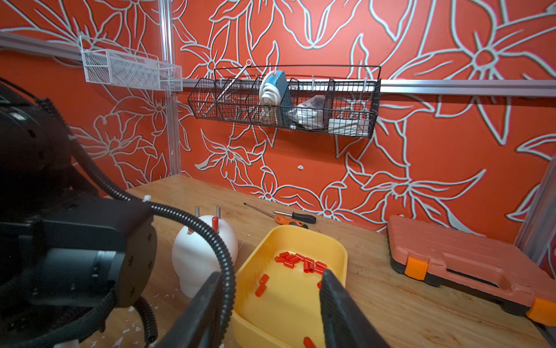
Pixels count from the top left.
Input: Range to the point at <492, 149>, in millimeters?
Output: ~469 mm
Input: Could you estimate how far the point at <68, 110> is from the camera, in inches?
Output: ~23.9 in
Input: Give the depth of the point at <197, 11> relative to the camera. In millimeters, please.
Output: ~746 mm
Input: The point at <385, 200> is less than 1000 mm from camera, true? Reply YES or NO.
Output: YES
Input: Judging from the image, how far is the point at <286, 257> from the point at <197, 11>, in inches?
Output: ~34.3 in
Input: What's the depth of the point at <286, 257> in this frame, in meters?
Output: ~0.447 m
